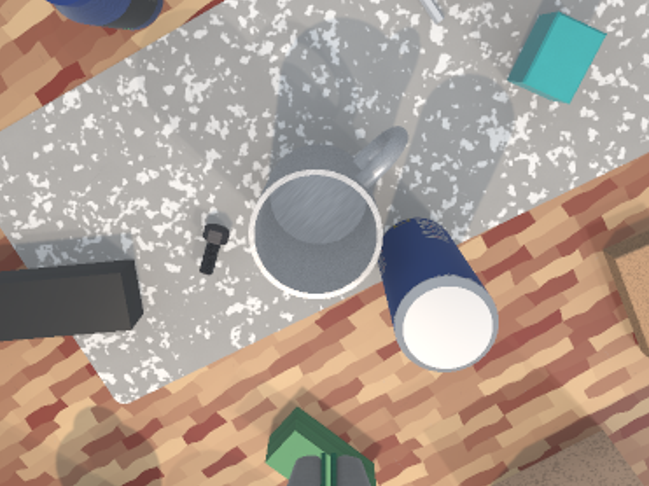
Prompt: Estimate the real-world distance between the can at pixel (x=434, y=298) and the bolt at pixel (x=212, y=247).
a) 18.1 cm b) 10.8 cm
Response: a) 18.1 cm

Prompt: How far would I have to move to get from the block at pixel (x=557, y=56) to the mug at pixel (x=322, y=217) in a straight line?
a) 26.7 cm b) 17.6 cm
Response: b) 17.6 cm

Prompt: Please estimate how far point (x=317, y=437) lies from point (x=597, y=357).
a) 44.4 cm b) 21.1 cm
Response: b) 21.1 cm

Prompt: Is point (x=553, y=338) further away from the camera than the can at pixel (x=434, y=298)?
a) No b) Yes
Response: b) Yes

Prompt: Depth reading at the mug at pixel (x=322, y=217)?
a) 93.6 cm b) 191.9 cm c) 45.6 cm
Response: c) 45.6 cm

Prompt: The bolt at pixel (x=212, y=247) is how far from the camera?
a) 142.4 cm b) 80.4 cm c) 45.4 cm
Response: c) 45.4 cm

